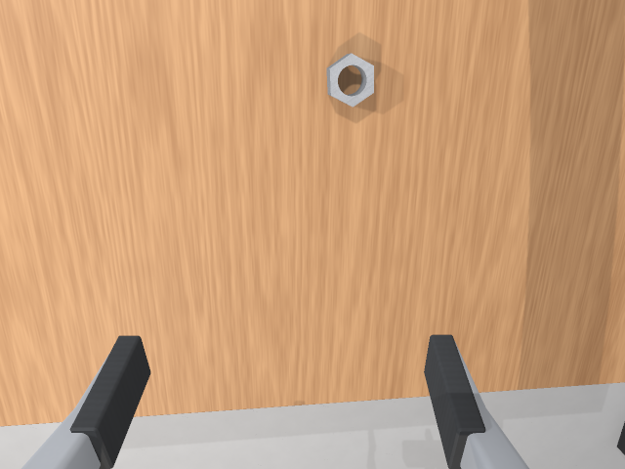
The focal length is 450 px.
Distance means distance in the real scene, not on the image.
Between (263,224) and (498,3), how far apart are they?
0.644ft

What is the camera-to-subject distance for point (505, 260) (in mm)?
332

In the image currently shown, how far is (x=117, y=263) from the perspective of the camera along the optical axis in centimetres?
30.0

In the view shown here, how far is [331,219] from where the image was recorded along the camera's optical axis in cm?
30.6

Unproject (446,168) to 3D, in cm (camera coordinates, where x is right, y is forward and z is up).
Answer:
(8.9, 30.2, 4.4)

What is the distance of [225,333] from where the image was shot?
327 millimetres

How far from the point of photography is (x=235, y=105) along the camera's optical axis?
273mm

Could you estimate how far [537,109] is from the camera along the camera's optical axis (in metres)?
0.295

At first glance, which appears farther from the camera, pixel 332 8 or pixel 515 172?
pixel 515 172

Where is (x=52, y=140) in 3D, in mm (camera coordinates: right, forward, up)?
(-154, 269, 56)

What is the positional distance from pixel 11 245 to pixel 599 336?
1.432 ft

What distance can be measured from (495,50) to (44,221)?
300 millimetres

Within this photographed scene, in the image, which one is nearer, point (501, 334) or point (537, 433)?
point (501, 334)

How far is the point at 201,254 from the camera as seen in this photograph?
0.998 feet

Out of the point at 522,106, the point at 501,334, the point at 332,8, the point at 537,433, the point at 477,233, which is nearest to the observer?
the point at 332,8

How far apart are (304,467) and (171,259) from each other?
136.4 centimetres

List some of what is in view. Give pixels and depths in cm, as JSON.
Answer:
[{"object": "nut", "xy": [365, 79], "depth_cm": 26.5}]

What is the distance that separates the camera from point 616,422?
153.7 centimetres
